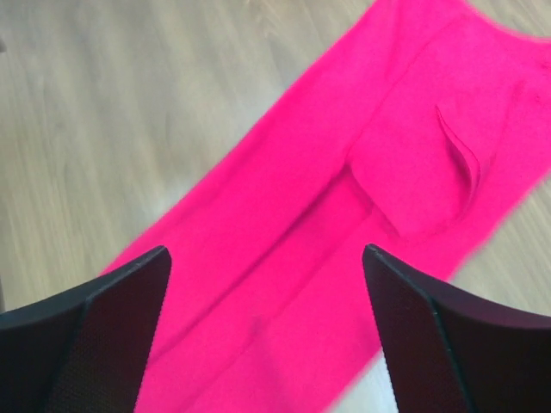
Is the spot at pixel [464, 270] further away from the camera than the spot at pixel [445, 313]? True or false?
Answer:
True
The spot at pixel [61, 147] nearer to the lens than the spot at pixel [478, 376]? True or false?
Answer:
False
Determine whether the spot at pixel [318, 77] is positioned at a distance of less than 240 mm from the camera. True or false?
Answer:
False
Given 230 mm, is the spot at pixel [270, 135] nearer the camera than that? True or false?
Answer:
False
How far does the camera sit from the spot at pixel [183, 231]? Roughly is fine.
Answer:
351 mm
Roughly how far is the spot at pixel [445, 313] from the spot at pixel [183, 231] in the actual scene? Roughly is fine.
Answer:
306 mm
